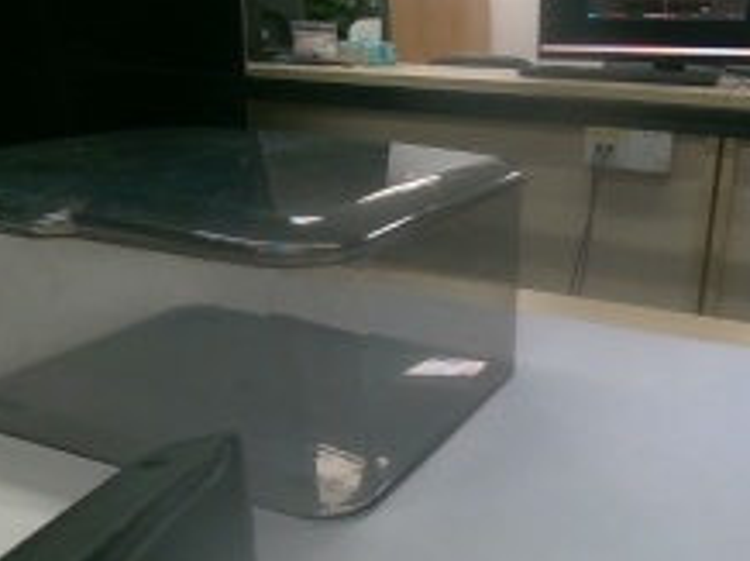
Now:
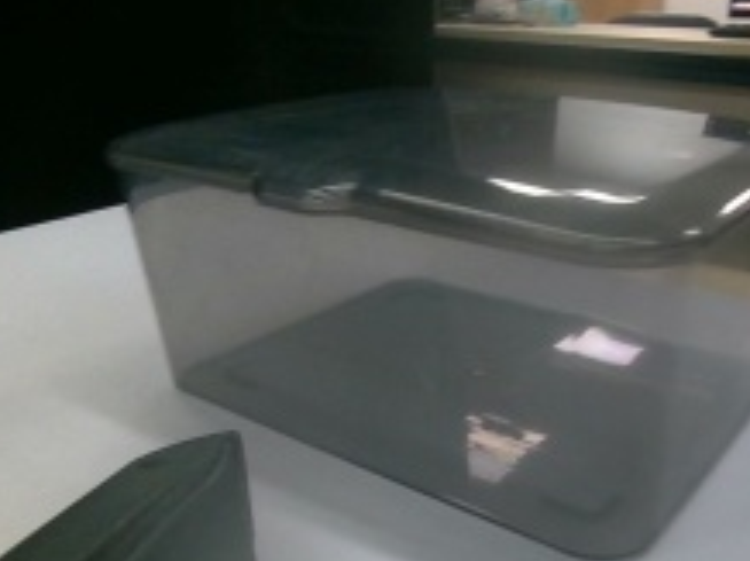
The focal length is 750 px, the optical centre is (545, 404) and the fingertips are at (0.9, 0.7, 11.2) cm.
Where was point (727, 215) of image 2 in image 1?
[408, 223]
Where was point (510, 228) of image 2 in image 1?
[206, 241]
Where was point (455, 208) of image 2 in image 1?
[162, 226]
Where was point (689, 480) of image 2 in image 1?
[417, 451]
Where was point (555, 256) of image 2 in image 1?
[249, 260]
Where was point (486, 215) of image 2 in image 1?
[186, 230]
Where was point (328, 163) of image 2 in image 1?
[58, 193]
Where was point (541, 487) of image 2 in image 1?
[275, 463]
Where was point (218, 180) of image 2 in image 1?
out of view
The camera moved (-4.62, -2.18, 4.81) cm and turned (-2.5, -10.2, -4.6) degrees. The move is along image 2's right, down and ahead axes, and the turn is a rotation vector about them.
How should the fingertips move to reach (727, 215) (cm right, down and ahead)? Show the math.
In image 1: (408, 223)
Lens distortion: small
Corrected for the turn = (408, 223) rotated by (2.5, 10.2, 4.6) degrees = (558, 186)
Disparity in x = 558 - 727 = -169 px
Pixels from centre = 558 - 545 = 13 px
Depth = (focal length * move right - pixels from centre * move ahead) / disparity = (750 * (-4.62) - 13 * 4.81) / (-169) = (-3465 - 62.53) / (-169) = -3527.53 / (-169) = 20.9 cm
Right of the camera = (x - centre x) * depth / focal length = (727 - 545) * 20.9 / 750 = 5.1 cm
Down from the camera = (y - centre y) * depth / focal length = (215 - 404) * 20.9 / 750 = -5.3 cm
From the fingertips = (right, down, depth) - fingertips = (5.1, -5.3, 20.9) - (0.9, 0.7, 11.2) = (4.2, -6.0, 9.7) cm
Between the fingers? no
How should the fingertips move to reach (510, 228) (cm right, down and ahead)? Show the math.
In image 1: (206, 241)
Lens distortion: small
Corrected for the turn = (206, 241) rotated by (2.5, 10.2, 4.6) degrees = (368, 197)
Disparity in x = 368 - 510 = -142 px
Pixels from centre = 368 - 545 = -177 px
Depth = (focal length * move right - pixels from centre * move ahead) / disparity = (750 * (-4.62) - (-177) * 4.81) / (-142) = (-3465 - (-851.37)) / (-142) = -2613.63 / (-142) = 18.4 cm
Right of the camera = (x - centre x) * depth / focal length = (510 - 545) * 18.4 / 750 = -0.9 cm
Down from the camera = (y - centre y) * depth / focal length = (228 - 404) * 18.4 / 750 = -4.3 cm
From the fingertips = (right, down, depth) - fingertips = (-0.9, -4.3, 18.4) - (0.9, 0.7, 11.2) = (-1.8, -5.0, 7.2) cm
Between the fingers? no
